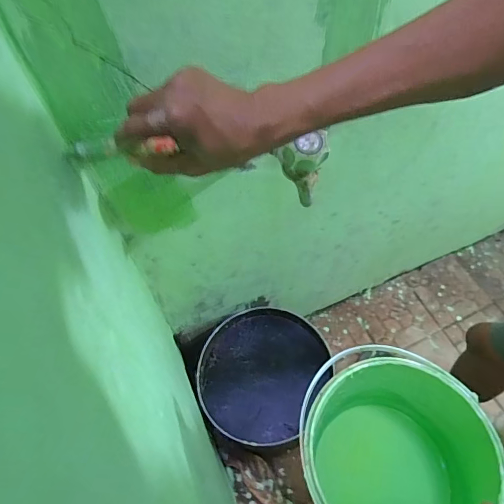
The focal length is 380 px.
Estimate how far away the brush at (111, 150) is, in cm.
32.0
